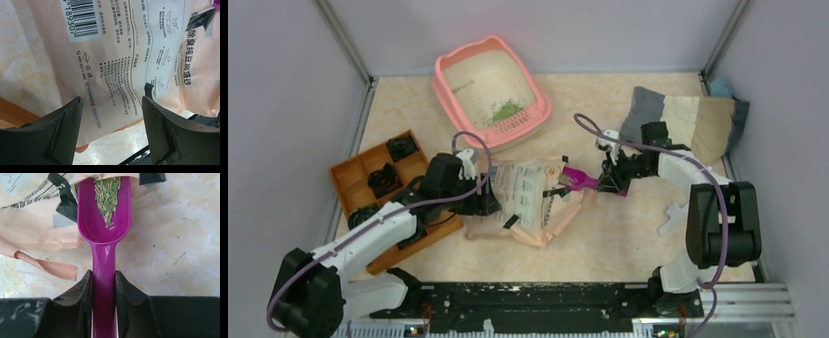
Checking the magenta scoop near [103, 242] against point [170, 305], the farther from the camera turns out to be the magenta scoop near [103, 242].
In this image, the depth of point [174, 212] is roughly 19.1 centimeters.
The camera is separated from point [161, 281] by 18.9 centimeters.
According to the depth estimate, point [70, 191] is 17.3 centimeters from the camera.
